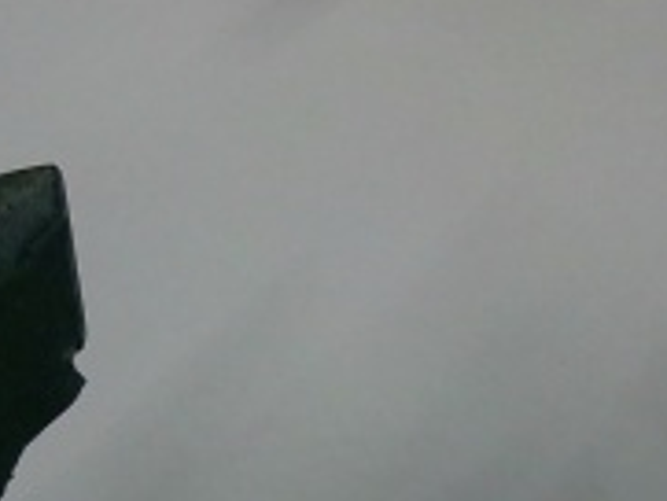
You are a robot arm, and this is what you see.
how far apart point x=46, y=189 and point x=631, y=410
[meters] 0.101
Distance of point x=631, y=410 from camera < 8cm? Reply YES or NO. NO
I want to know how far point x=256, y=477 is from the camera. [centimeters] 14.3
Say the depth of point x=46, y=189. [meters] 0.092
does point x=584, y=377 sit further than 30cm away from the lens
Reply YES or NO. NO
